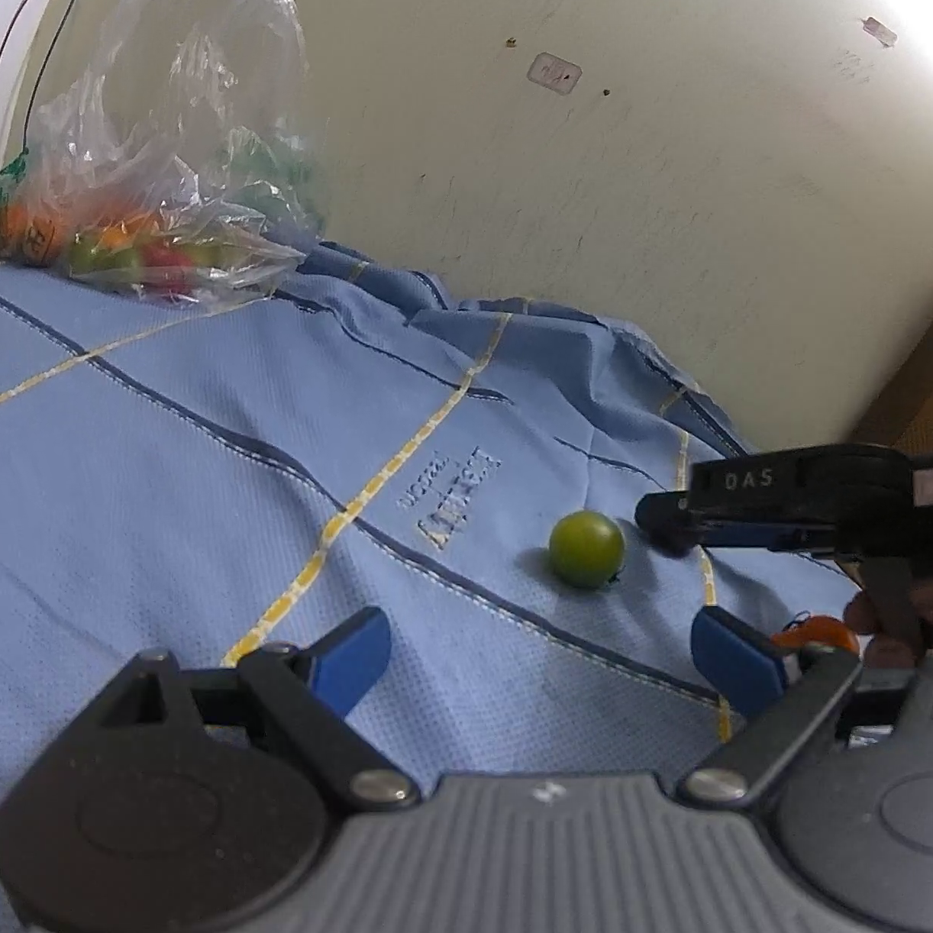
Prompt: Is the green fruit at (587, 543) too wide to be grasped by fingers that can open only to 70 mm? Reply YES or NO.
Response: NO

Prompt: If the robot picked up the green fruit at (587, 543), would it need to carry it left or right to reach the blue cloth at (142, 498)?
Response: left

